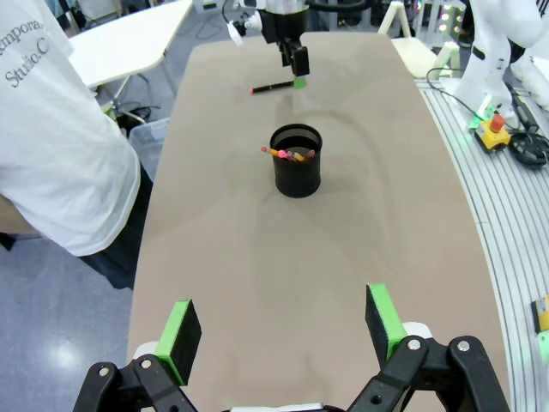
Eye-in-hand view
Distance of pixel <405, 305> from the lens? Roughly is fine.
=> Depth: 43 cm.
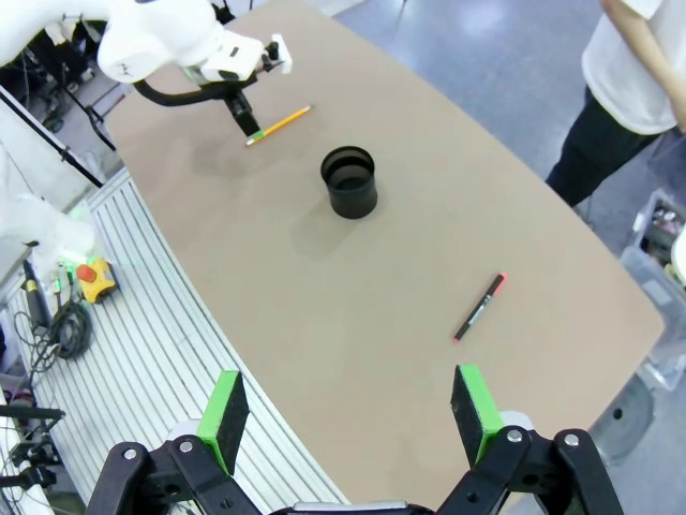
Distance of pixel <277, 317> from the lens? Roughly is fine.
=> Depth: 62 cm.
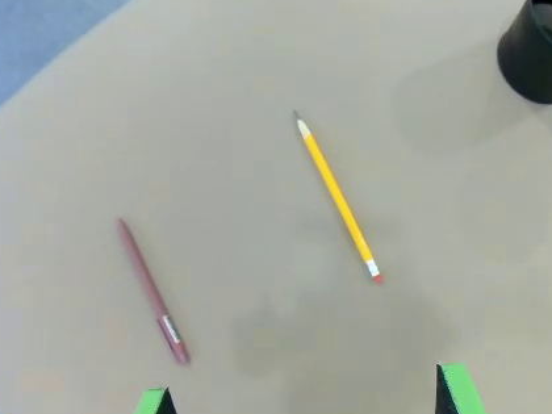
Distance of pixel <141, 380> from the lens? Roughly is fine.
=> Depth: 41 cm.
